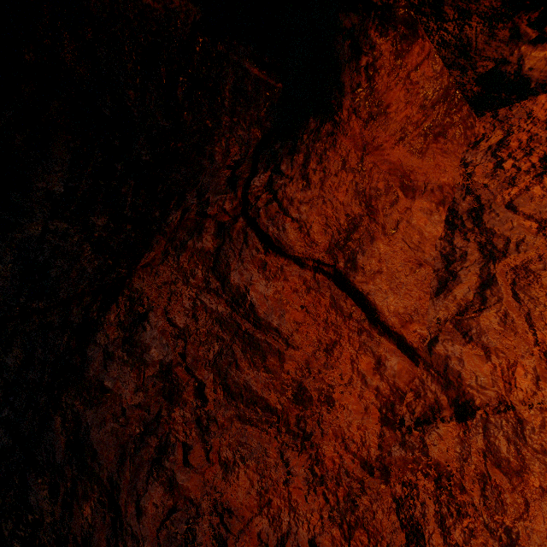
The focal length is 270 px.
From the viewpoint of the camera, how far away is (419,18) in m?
1.13

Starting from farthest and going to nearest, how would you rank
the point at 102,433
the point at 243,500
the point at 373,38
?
the point at 102,433 > the point at 373,38 > the point at 243,500

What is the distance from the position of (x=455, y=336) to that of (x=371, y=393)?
431 millimetres

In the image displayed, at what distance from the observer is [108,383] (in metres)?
1.32

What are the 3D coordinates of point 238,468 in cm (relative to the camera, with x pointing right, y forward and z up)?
(-14, 111, -80)

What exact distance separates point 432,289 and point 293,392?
798mm

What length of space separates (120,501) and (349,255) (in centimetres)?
146

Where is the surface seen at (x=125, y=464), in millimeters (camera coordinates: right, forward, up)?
(-649, 1197, -836)

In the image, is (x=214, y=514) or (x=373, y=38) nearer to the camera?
(x=214, y=514)

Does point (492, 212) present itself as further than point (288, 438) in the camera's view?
Yes

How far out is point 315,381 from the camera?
1.14 metres

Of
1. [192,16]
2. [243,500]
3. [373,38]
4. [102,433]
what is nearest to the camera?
[243,500]

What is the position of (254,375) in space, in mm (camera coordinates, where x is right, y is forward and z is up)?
(-84, 1188, -444)

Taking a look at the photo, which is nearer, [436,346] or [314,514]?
[314,514]

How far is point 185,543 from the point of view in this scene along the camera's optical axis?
3.45ft

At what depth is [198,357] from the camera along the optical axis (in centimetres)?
128

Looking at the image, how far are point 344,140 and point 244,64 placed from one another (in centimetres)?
83

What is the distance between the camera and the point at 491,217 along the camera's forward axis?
129cm

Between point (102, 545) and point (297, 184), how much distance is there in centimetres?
179

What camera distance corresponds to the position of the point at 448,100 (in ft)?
4.28

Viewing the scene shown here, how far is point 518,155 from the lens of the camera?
4.16 feet

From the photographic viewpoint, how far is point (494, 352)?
108 cm

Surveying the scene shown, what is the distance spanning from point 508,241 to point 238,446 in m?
1.50
